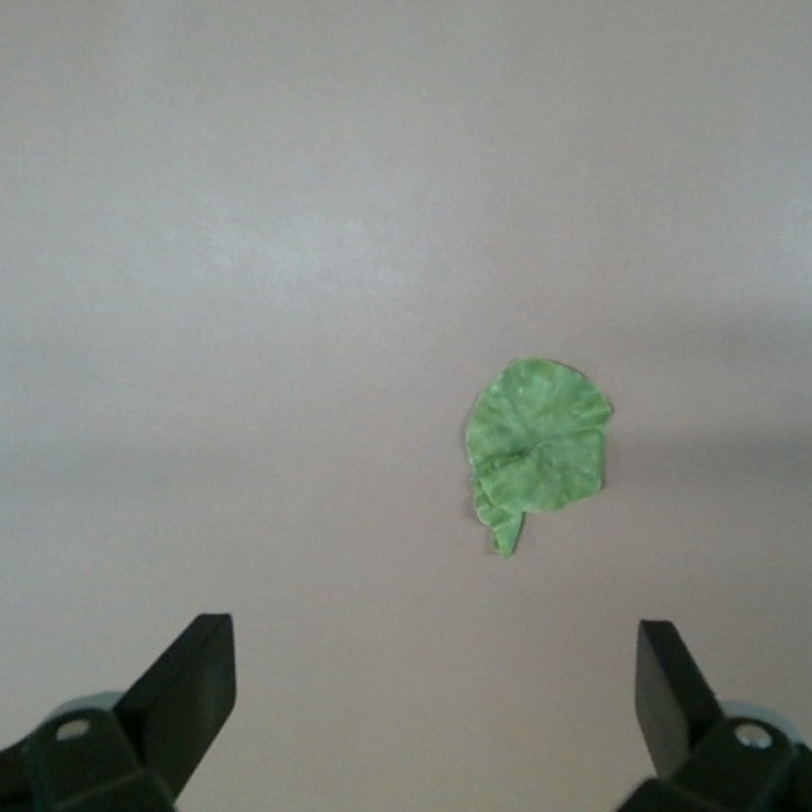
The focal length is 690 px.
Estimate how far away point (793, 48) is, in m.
0.456
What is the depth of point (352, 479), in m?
0.521
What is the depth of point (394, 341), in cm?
50.3
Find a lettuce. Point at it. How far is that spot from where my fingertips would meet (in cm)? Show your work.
Where the fingertips would meet: pixel (437, 654), depth: about 16.4 cm
Lettuce: pixel (535, 447), depth: about 50.1 cm
Ahead = object depth - fingertip depth = 50.1 - 16.4 = 33.7 cm
Right of the fingertips: about 5.1 cm
Down from the fingertips: about -2.5 cm
Total distance = sqrt(ahead^2 + right^2 + down^2) = sqrt(33.7^2 + 5.1^2 + (-2.5)^2) = 34.2 cm
